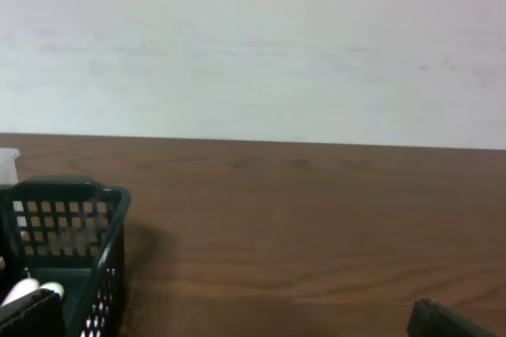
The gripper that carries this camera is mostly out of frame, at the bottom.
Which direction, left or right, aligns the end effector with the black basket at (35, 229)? left
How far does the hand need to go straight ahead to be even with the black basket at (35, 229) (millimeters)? 209
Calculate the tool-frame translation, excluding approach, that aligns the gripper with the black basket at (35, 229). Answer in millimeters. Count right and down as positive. -177, 97
